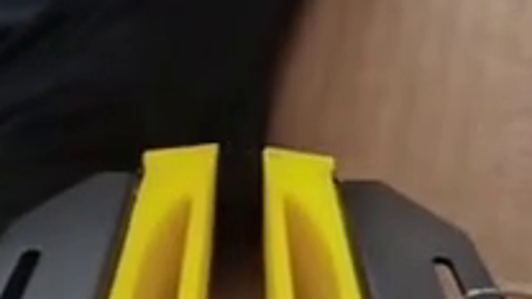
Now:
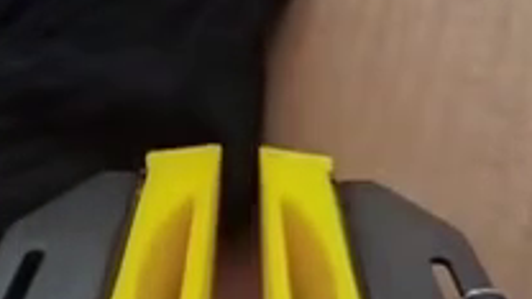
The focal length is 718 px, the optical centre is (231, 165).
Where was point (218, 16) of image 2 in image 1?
[233, 11]
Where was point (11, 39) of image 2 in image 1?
[27, 65]
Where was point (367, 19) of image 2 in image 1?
out of view
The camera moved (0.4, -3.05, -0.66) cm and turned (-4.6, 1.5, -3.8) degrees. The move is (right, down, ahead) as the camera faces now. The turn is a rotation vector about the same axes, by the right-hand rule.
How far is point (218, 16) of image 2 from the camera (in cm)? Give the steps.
Same point in image 1: (233, 11)
Lens distortion: small
With the camera's turn undone = (233, 11) rotated by (4.6, -1.5, 3.8) degrees = (226, -51)
Parallax in y = -51 - 16 = -67 px
Pixels from centre = -51 - 165 = -216 px
Depth = (focal length · move down - pixels from centre · move ahead) / parallax = (718 · (-3.05) - (-216) · (-0.66)) / (-67) = (-2189.9 - 142.56) / (-67) = -2332.46 / (-67) = 34.8 cm
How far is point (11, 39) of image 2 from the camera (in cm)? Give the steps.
Same point in image 1: (27, 65)
Lens distortion: too large to triangulate
Depth ≈ 48.2 cm
